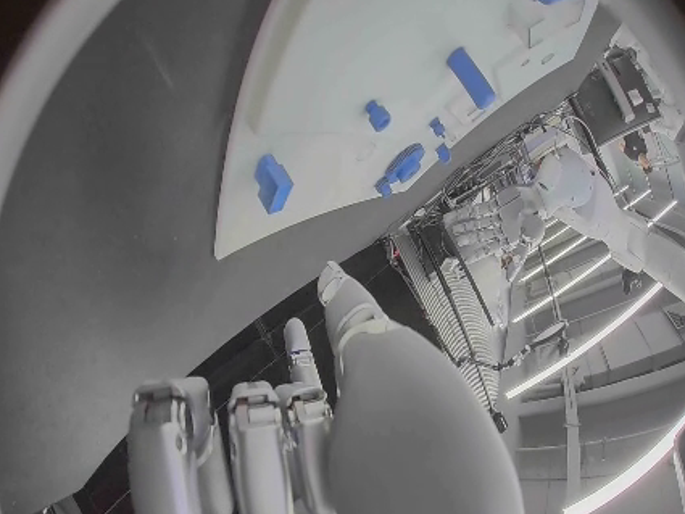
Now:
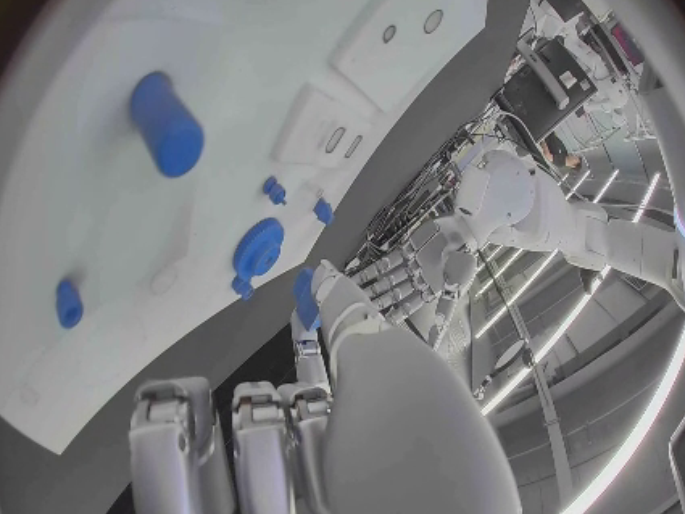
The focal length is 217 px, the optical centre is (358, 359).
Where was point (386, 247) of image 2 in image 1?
[453, 203]
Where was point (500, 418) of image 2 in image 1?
[522, 408]
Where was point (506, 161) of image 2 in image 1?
[575, 159]
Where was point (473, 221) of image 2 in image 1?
[546, 195]
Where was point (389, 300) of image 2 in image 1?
[477, 236]
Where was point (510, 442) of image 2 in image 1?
[528, 434]
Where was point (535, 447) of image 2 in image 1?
[552, 446]
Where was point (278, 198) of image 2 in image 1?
[439, 133]
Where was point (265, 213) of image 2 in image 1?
[420, 139]
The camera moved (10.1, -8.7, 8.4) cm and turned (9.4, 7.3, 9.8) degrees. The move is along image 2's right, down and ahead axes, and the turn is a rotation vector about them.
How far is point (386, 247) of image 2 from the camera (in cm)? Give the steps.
Match in image 1: (453, 203)
Lens distortion: too large to triangulate
Depth by eye ≈ 78.4 cm
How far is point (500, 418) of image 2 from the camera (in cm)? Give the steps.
Match in image 1: (522, 408)
Lens distortion: too large to triangulate
Depth by eye ≈ 321.0 cm
